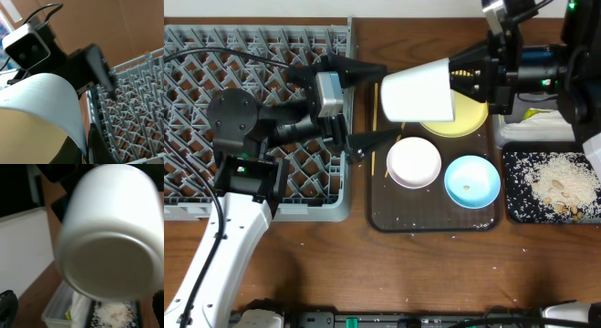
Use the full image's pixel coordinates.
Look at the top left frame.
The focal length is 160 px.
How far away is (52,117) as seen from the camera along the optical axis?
6.1 centimetres

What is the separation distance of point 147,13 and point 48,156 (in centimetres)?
90.4

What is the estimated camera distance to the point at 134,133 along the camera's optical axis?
0.535m

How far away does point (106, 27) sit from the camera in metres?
0.855

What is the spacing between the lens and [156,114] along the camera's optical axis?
560 mm

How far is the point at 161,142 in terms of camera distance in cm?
47.4

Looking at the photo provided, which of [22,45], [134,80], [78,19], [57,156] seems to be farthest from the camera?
[78,19]

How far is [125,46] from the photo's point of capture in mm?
915

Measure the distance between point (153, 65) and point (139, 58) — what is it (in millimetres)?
80

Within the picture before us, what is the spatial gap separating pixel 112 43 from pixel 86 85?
72.5 cm

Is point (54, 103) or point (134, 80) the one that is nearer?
point (54, 103)

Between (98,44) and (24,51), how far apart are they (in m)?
0.760

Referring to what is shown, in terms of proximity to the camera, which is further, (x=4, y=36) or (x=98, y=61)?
(x=4, y=36)

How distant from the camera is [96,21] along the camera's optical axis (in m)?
0.838

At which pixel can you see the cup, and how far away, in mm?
(13, 120), 110 mm

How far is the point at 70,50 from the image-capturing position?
3.022 feet

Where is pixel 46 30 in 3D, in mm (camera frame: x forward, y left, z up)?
(187, 42, 62)

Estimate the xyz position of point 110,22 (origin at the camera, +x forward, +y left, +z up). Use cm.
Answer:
(84.0, -15.8, 32.7)
